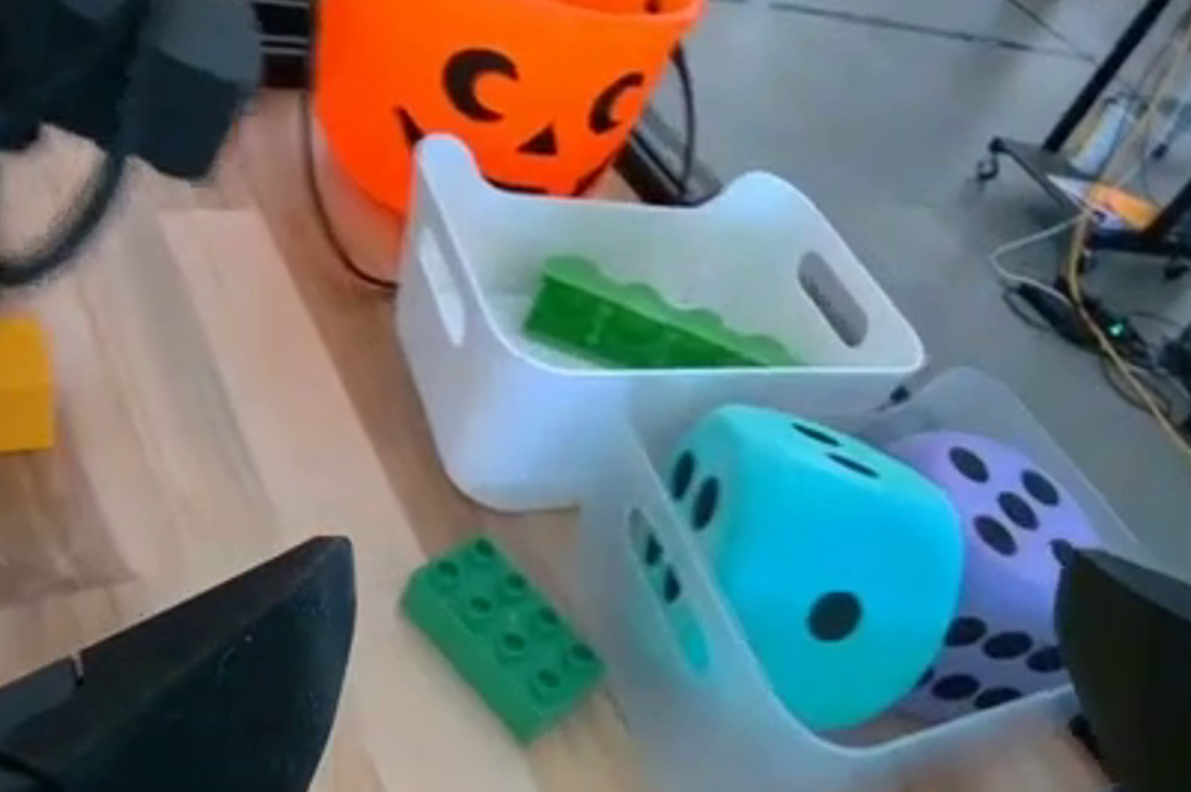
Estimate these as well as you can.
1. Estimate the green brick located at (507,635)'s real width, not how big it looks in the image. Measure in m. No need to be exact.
Around 0.04 m across.
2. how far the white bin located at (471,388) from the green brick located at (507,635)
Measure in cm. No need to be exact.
Looks like 9 cm.
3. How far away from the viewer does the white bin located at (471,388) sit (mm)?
Close to 336 mm.
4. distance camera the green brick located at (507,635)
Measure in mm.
It's 306 mm away.
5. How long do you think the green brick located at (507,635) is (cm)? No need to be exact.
I'd put the green brick located at (507,635) at 7 cm.
